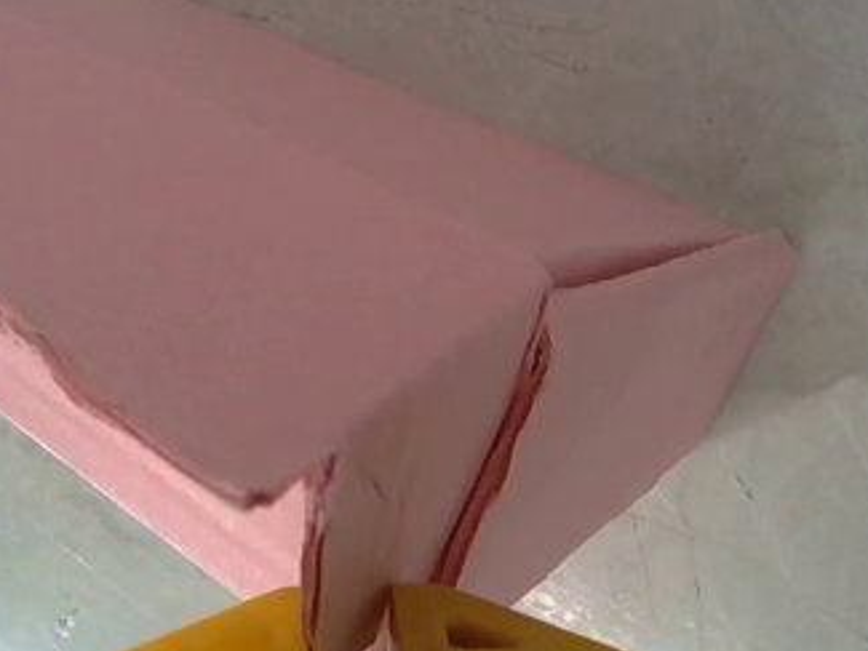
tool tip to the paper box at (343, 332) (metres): 0.028
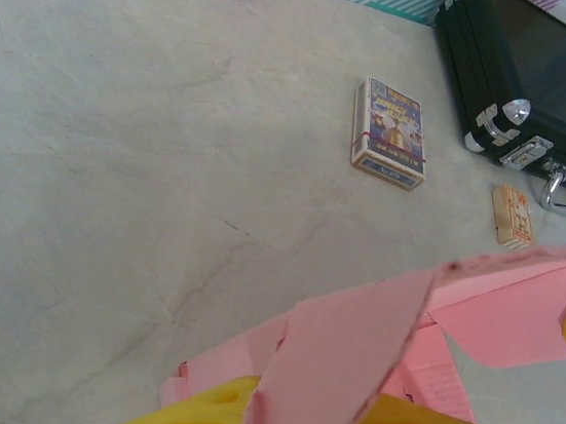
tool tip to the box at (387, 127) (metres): 0.276
